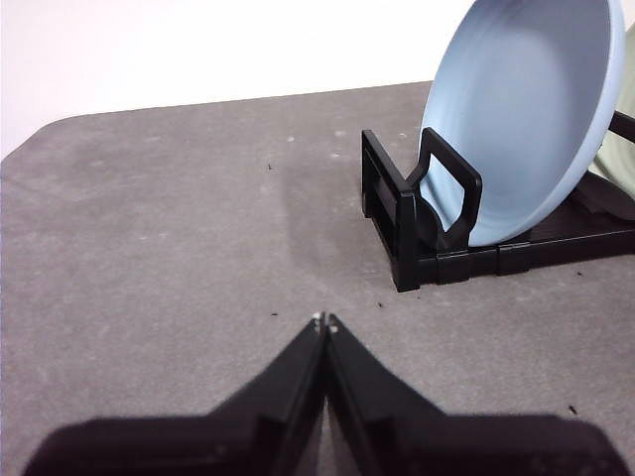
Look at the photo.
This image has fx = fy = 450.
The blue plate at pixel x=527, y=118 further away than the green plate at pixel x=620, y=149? no
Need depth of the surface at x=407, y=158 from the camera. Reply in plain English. The surface at x=407, y=158 is at a depth of 19.9 in.
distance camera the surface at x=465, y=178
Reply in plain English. The surface at x=465, y=178 lies at roughly 12.0 in from the camera.
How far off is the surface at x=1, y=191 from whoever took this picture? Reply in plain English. The picture puts the surface at x=1, y=191 at a depth of 19.2 in.
